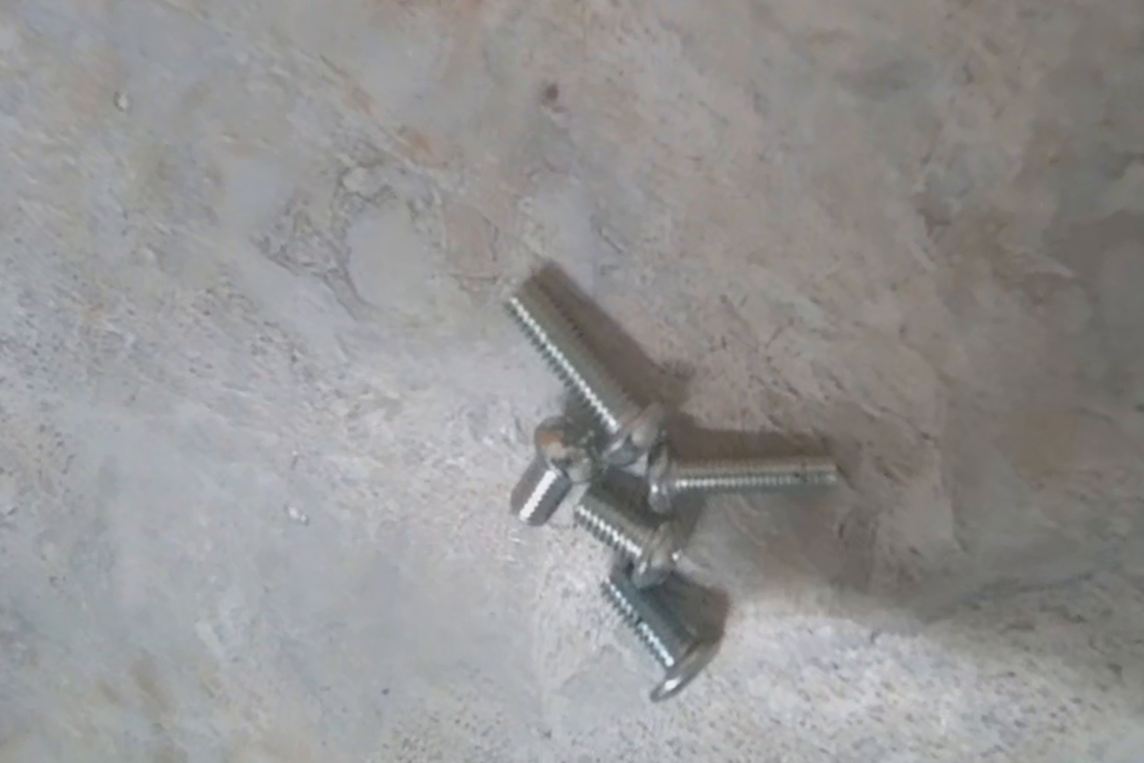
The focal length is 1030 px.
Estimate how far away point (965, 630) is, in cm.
12.8
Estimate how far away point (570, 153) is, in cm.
12.3
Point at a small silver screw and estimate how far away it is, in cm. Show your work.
Pixel: (741, 469)
Endpoints: (645, 477), (841, 477)
Size in the image = 841 - 645 = 196 px
True size ~ 2.3 cm
Distance = focal length * true size / size in the image = 1030 * 2.3 / 196 = 12.1 cm
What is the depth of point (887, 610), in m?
0.129
